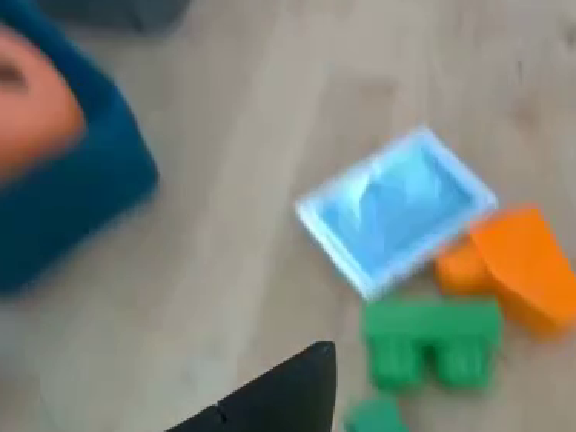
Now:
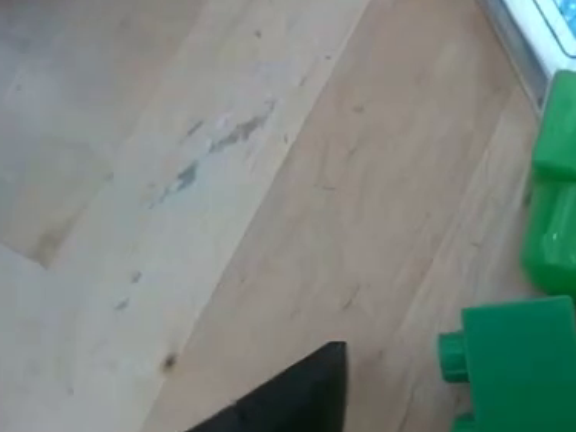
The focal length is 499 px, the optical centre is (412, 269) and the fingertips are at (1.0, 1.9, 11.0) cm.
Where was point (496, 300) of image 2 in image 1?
[364, 398]
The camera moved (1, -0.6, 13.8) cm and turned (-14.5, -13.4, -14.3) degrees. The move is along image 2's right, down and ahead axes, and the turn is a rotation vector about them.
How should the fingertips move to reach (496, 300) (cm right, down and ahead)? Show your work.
Match in image 1: (364, 398)
Lens distortion: small, but the parallax is too slight for a reliable depth
Depth by eye ≈ 11.4 cm
Right of the camera = (x - centre x) · depth / focal length = (496 - 412) · 11.4 / 499 = 1.9 cm
Down from the camera = (y - centre y) · depth / focal length = (300 - 269) · 11.4 / 499 = 0.7 cm
From the fingertips = (right, down, depth) - fingertips = (1.9, 0.7, 11.4) - (1.0, 1.9, 11.0) = (0.9, -1.2, 0.4) cm
Between the fingers? maybe
